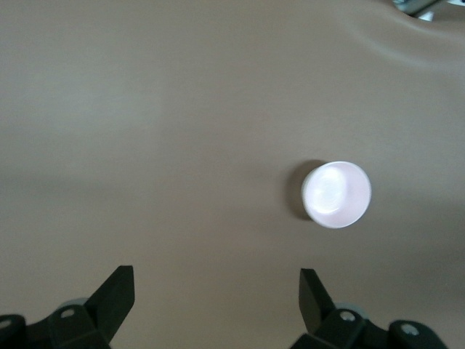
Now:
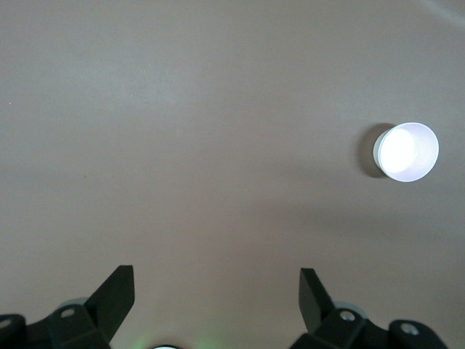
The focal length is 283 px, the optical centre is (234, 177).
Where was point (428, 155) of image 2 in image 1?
[360, 197]
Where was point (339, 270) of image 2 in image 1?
[267, 326]
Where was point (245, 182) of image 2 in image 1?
[153, 224]
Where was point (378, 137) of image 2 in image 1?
[307, 175]
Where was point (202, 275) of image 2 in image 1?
hidden
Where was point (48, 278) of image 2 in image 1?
out of view
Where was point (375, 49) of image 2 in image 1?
[301, 77]
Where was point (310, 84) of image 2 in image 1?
[229, 113]
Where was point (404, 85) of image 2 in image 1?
[334, 118]
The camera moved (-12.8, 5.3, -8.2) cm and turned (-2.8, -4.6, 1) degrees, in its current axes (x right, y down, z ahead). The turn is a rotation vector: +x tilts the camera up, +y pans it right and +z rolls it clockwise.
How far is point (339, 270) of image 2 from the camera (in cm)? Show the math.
Same point in image 1: (267, 326)
Lens distortion: small
With the camera's turn undone = (267, 326) rotated by (2.8, 4.6, -1) degrees = (292, 310)
Parallax in x = 292 - 339 = -47 px
Pixels from centre = 292 - 234 = 58 px
Depth = (focal length × move right - pixels from centre × move ahead) / parallax = (283 × (-12.8) - 58 × (-8.2)) / (-47) = (-3622.4 - (-475.6)) / (-47) = -3146.8 / (-47) = 67.0 cm
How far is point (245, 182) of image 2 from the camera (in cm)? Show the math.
Same point in image 1: (153, 224)
Lens distortion: small
With the camera's turn undone = (153, 224) rotated by (2.8, 4.6, -1) degrees = (178, 210)
Parallax in x = 178 - 245 = -67 px
Pixels from centre = 178 - 234 = -56 px
Depth = (focal length × move right - pixels from centre × move ahead) / parallax = (283 × (-12.8) - (-56) × (-8.2)) / (-67) = (-3622.4 - 459.2) / (-67) = -4081.6 / (-67) = 60.9 cm
